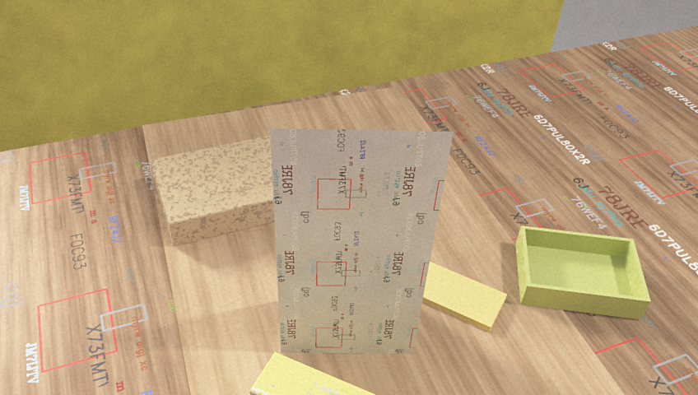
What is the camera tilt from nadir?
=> 48 degrees.
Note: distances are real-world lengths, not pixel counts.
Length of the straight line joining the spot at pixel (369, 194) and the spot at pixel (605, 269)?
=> 9 inches.
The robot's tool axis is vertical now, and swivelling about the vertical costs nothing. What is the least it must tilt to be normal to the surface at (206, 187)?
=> 0 degrees.
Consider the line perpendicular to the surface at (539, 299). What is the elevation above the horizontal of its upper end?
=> 0 degrees.
